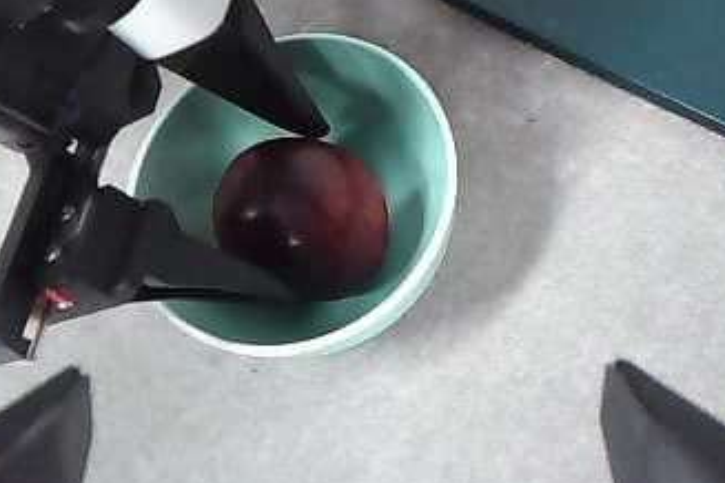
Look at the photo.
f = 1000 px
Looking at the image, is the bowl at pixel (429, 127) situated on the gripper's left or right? My answer: right.
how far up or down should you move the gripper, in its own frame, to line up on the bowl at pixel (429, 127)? Move 4.6cm down.
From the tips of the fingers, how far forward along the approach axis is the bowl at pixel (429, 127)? About 22.8cm along the axis.
